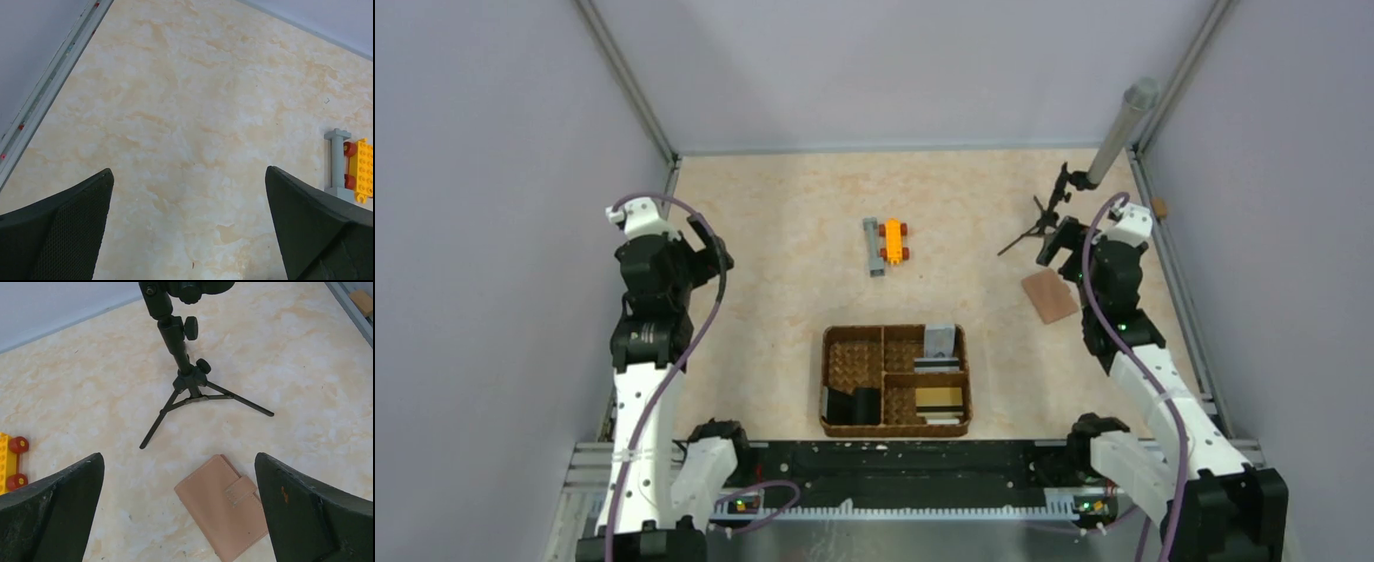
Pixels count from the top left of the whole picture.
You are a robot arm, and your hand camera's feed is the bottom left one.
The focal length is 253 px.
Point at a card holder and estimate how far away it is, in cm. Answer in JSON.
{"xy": [227, 512], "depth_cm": 28.8}
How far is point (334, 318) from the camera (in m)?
0.375
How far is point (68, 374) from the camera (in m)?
0.463
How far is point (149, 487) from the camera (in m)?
0.341
